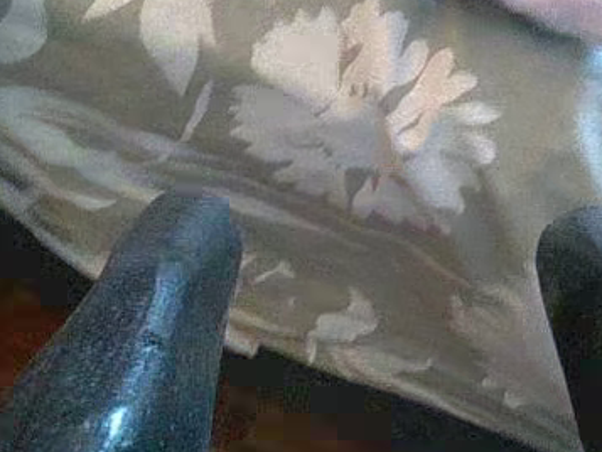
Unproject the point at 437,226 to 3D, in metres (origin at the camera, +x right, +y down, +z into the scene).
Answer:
(0.056, 0.000, 0.274)

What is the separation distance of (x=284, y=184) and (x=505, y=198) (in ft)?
0.32

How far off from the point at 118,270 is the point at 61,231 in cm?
33.8

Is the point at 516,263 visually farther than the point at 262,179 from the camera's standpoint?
No

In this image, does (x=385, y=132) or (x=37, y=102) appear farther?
(x=37, y=102)

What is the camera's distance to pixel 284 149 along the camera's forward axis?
0.28m

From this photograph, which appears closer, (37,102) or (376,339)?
(37,102)

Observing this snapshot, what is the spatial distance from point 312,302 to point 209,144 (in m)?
0.13

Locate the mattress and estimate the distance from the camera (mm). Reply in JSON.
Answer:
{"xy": [338, 115], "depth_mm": 257}

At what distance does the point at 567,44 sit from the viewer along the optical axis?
0.24 meters

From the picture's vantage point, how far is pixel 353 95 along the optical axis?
252mm

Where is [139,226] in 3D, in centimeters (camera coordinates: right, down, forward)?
(-2.1, 0.0, 9.2)

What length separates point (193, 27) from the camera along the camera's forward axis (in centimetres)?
26.2

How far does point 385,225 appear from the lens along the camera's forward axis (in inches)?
11.61

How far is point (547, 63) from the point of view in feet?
0.78

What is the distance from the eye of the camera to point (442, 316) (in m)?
0.34

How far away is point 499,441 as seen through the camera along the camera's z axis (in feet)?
1.35

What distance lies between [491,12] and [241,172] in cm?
12.9
